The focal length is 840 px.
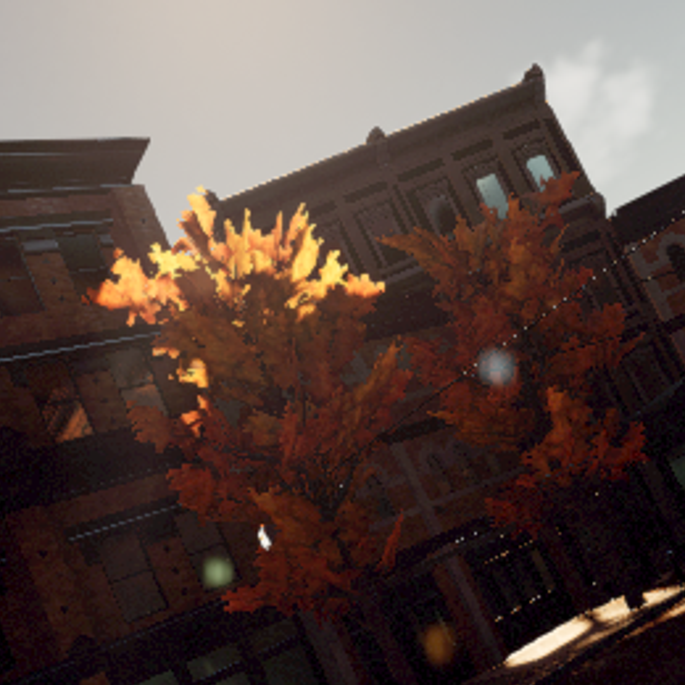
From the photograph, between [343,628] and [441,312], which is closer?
[343,628]

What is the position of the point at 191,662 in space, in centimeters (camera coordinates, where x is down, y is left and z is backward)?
(651, 307, -1626)

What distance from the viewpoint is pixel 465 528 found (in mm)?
20519

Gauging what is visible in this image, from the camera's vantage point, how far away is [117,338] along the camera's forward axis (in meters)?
19.0

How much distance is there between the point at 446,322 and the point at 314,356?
9.52 metres

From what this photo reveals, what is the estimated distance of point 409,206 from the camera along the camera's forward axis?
24.9 m

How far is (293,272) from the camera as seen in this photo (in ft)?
49.5

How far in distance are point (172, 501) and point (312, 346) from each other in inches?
206

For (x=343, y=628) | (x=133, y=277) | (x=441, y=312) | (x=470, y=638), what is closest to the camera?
(x=133, y=277)

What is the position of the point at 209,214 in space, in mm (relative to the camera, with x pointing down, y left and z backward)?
(-1979, 2167, -14306)

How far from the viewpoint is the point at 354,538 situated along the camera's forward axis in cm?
1415

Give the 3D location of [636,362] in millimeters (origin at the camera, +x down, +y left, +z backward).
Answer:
(680, -8221, -23848)

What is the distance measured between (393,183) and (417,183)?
0.68 meters

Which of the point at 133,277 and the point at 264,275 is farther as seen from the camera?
the point at 264,275

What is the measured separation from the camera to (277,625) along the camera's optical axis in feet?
57.8

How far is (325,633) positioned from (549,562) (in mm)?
7553

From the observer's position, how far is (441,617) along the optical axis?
63.7ft

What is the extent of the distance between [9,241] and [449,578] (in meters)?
12.7

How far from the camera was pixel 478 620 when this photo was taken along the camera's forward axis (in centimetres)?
1938

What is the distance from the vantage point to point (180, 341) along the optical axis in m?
14.9

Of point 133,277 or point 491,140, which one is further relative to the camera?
point 491,140

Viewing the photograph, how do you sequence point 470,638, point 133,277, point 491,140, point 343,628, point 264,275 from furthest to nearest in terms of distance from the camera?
point 491,140 → point 470,638 → point 343,628 → point 264,275 → point 133,277

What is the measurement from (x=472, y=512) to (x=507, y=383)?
344 centimetres
